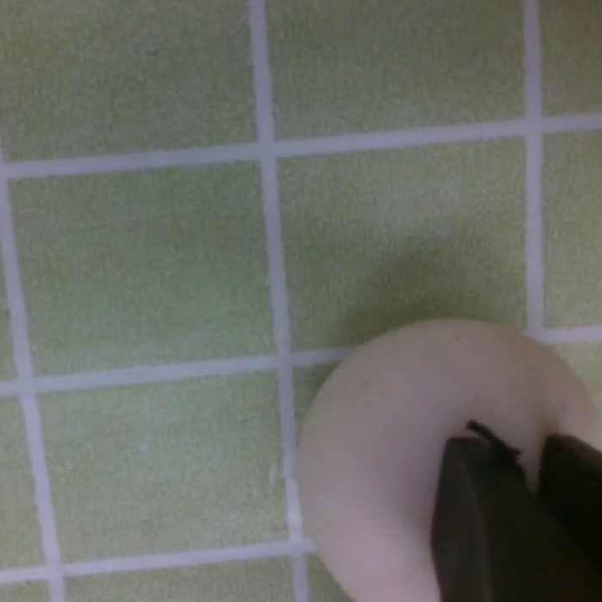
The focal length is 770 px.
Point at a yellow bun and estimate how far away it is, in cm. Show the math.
Position in the image: (448, 373)
Endpoints: (318, 551), (534, 342)
Size in pixels = √((534 − 318)² + (551 − 342)²) = 301 px
Physical size ≈ 4.7 cm
Depth = focal length × physical size / size in pixels = 770 × 4.7 / 301 = 12.0 cm
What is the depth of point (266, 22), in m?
0.135
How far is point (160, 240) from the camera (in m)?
0.141
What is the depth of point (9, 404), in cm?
14.5
